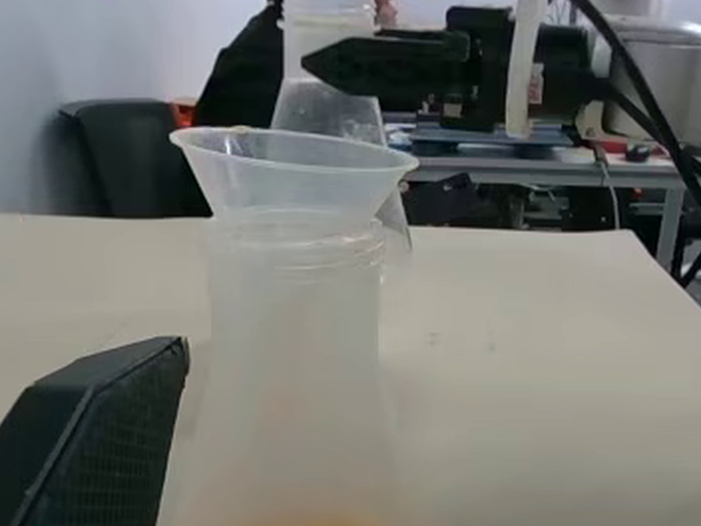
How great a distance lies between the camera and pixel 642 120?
1.094ft

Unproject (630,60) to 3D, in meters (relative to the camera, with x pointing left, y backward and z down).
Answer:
(-0.115, -0.322, -0.083)

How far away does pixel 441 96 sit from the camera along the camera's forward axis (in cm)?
34.1

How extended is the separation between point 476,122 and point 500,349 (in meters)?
0.150

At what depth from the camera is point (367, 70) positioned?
338 millimetres

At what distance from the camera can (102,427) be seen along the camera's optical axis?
0.072 metres

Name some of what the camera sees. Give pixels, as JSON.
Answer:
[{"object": "bottle", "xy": [287, 497]}]

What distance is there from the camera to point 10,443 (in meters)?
0.069

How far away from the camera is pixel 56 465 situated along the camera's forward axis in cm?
6.5

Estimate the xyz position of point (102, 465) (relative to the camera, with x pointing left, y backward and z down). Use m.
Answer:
(0.023, -0.072, 0.018)

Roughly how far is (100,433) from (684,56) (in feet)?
1.040

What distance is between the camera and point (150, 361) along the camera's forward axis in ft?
0.290

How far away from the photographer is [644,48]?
0.328m

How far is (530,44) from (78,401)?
0.293 m
